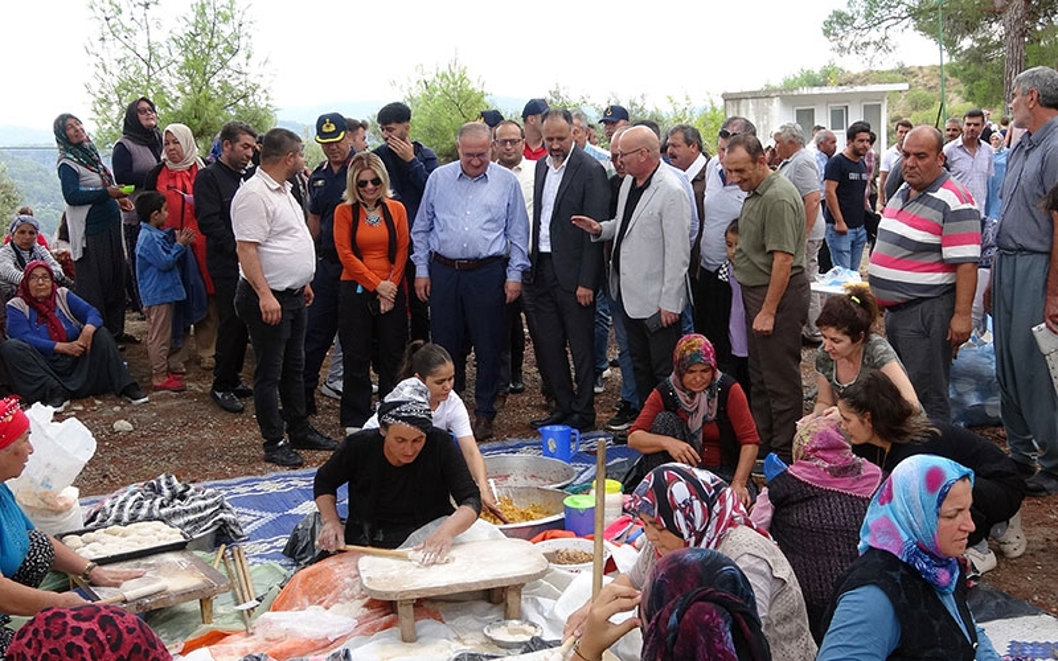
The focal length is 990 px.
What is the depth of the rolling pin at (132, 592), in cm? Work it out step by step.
Edges: (100, 603), (166, 583)
Physical span ≈ 24.0 cm
Span in pixels = √((166 − 100)² + (603 − 583)²) = 69 px
Depth = focal length × physical span ÷ span in pixels = 990 × 24.0 ÷ 69 = 344.3 cm
